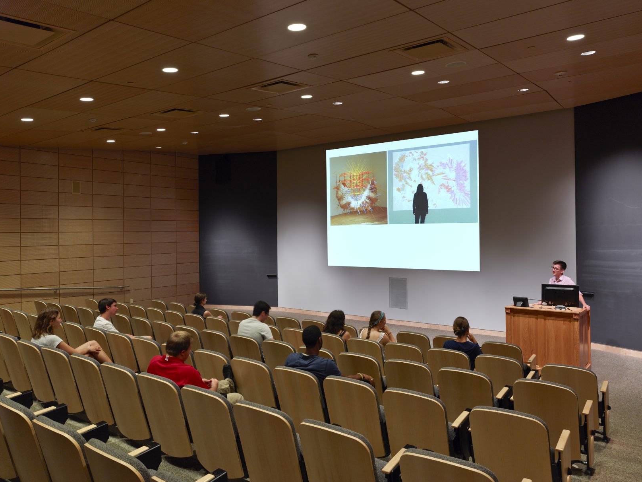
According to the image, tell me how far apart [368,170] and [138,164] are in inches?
226

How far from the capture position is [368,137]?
10798 mm

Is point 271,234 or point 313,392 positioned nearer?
point 313,392

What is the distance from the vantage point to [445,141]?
9.65 m

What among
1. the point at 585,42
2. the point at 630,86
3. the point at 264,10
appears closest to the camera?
the point at 264,10

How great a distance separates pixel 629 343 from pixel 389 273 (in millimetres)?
4520

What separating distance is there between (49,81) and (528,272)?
7978 mm

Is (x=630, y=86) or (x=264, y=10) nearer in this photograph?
(x=264, y=10)

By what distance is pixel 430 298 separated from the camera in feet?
33.3

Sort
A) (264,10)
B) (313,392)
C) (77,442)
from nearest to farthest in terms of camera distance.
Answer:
(77,442)
(313,392)
(264,10)

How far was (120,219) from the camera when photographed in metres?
12.1

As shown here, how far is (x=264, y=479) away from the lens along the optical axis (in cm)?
276

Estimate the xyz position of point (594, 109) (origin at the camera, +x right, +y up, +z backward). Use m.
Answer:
(4.40, 2.12, -8.04)

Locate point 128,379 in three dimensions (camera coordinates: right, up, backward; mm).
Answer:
(-1292, -934, -3398)

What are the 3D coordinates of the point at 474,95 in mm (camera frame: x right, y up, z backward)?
(2254, 2144, -7351)

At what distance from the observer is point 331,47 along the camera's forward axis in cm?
518

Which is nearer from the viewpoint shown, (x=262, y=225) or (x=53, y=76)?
(x=53, y=76)

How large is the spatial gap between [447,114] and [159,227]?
303 inches

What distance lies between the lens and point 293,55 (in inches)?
213

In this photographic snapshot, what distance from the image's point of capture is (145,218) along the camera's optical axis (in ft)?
40.9

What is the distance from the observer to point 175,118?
8594mm

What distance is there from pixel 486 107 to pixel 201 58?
4.86m

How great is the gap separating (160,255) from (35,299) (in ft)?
9.65
